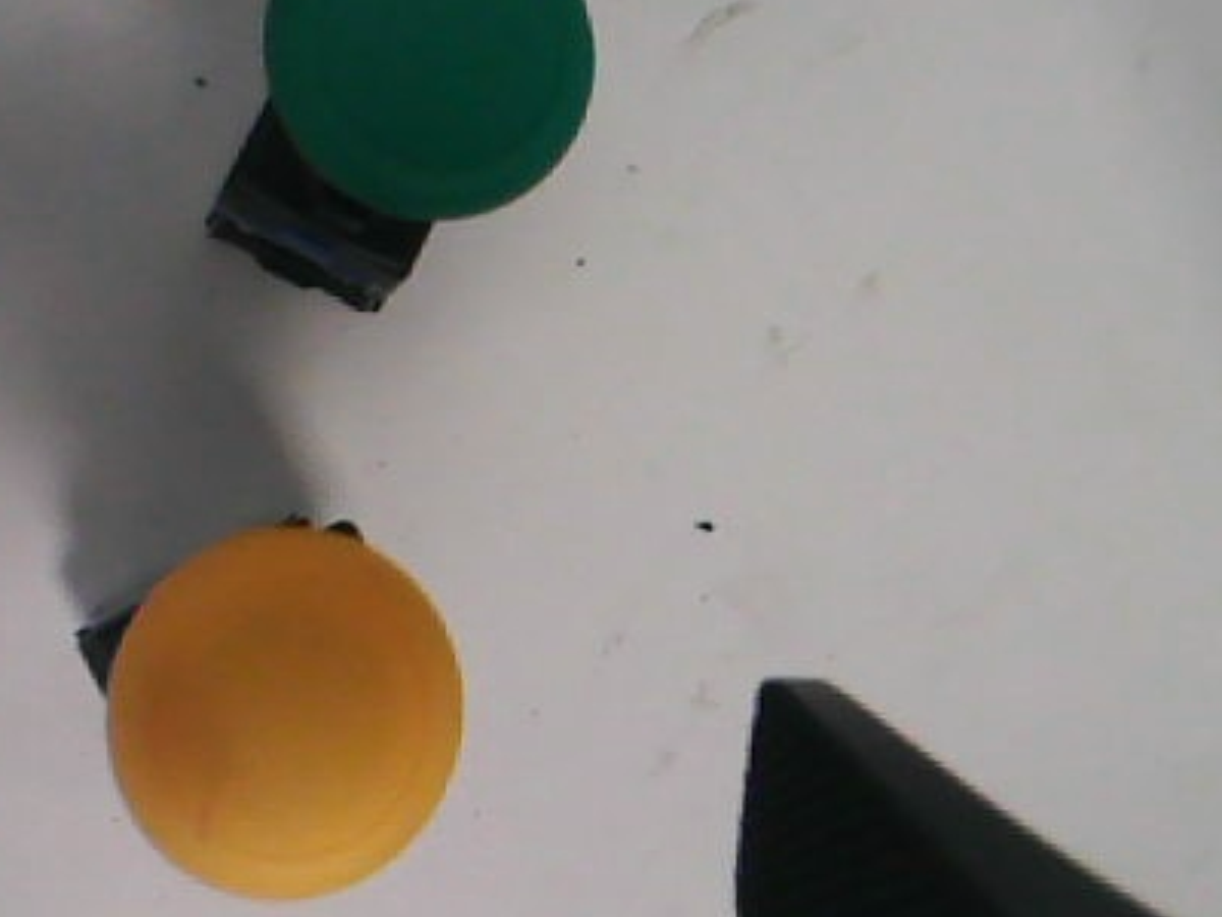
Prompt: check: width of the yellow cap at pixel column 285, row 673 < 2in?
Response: Yes.

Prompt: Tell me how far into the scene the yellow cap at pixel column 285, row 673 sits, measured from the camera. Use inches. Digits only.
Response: 6.4

